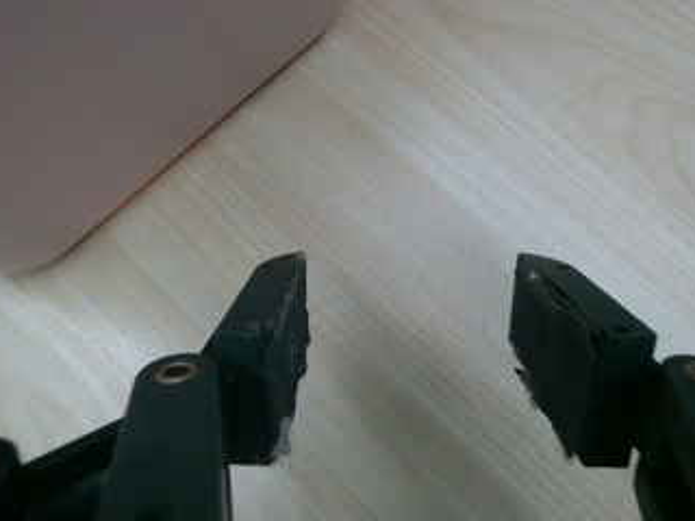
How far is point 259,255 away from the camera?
0.465ft

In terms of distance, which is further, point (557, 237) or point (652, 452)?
point (557, 237)

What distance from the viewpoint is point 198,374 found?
0.218ft

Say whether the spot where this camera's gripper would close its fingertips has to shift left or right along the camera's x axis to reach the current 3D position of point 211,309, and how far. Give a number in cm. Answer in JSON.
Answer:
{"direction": "left", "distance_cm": 5.3}

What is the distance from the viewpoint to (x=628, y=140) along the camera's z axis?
0.147 m

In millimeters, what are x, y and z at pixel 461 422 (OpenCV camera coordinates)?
(30, 43, 123)

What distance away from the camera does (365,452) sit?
0.123m

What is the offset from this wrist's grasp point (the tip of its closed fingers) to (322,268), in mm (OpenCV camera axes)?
(-21, -4, 27)

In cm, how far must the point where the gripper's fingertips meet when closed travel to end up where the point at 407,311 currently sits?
2.3

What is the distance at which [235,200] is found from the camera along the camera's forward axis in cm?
14.8

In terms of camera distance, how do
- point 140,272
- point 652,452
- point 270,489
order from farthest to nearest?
point 140,272
point 270,489
point 652,452

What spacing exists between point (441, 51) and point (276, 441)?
0.456ft

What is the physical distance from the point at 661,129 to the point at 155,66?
0.152 m

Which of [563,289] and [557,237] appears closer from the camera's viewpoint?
[563,289]

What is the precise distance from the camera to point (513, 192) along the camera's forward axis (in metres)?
0.143

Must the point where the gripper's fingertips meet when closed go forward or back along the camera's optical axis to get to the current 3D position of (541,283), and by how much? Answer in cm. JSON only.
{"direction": "back", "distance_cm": 2.6}

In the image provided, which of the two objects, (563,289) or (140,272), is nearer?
(563,289)

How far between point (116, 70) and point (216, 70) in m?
0.030

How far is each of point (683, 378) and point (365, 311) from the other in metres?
0.083

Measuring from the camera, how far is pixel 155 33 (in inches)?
4.53

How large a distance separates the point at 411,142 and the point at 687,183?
86mm

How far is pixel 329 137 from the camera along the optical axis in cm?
15.3

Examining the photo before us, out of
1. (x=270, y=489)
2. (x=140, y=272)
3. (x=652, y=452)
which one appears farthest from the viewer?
(x=140, y=272)

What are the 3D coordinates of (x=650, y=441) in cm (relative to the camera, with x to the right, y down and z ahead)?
(4.4, 2.6, 6.6)

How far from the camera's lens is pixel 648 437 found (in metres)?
0.066

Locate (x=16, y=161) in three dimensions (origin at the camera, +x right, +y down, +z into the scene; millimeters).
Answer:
(-76, -23, 111)

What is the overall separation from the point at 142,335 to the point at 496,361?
10.0 cm
